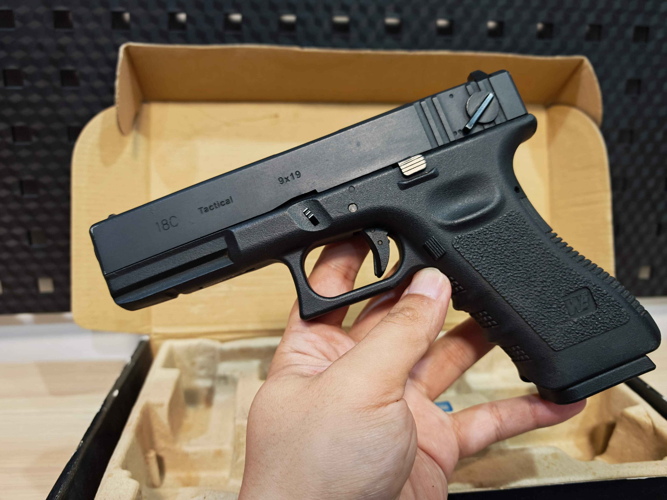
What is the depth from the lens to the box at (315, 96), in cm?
30.4
